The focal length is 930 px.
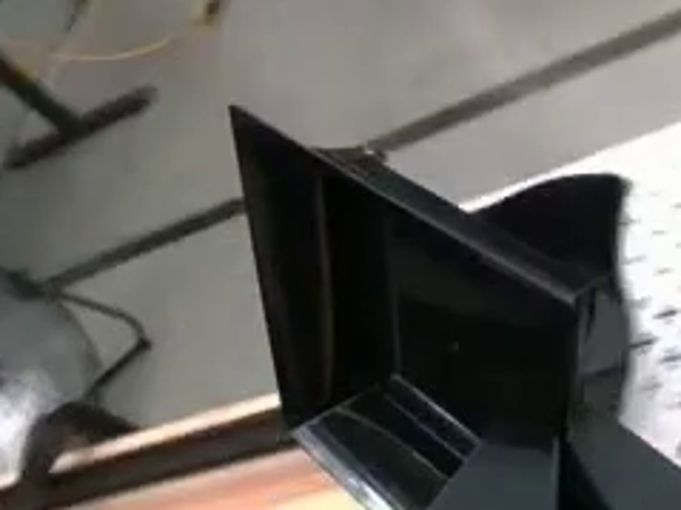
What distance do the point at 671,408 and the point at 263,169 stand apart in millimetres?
171

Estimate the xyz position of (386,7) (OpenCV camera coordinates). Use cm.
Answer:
(13.7, -69.2, 260.7)

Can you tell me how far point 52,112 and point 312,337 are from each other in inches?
133.34

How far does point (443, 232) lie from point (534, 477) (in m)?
0.039

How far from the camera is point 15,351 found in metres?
2.124

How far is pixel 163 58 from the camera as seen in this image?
334.6cm

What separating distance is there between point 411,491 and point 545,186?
0.581ft

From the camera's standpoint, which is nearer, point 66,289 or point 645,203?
point 645,203

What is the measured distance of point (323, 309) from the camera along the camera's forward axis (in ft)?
0.445

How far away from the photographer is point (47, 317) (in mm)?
2187

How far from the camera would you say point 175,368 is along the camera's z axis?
2240 millimetres

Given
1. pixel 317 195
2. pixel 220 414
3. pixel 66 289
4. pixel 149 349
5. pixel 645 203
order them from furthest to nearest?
pixel 66 289 → pixel 149 349 → pixel 220 414 → pixel 645 203 → pixel 317 195

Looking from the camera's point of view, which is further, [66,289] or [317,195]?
[66,289]

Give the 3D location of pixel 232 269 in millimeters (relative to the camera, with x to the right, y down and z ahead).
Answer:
(-253, 36, 2333)

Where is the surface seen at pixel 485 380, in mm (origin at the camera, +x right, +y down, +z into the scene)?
(18, 16, 113)

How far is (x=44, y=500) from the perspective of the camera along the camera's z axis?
2.185ft

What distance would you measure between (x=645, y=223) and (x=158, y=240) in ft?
7.937

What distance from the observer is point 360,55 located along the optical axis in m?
2.542

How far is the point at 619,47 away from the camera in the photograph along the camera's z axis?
189.3 cm

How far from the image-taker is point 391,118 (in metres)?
2.274

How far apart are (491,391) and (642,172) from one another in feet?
0.727

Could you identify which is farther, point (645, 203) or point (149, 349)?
point (149, 349)

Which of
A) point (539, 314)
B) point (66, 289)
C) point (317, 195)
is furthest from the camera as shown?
point (66, 289)
